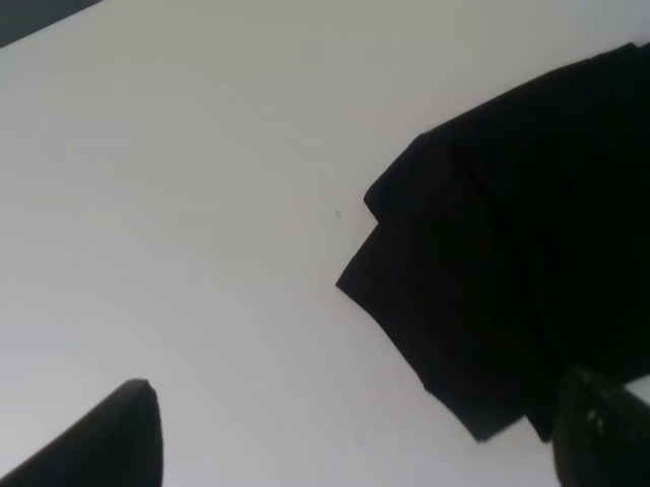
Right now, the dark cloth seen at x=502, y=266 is 0.229 meters from the gripper tips.
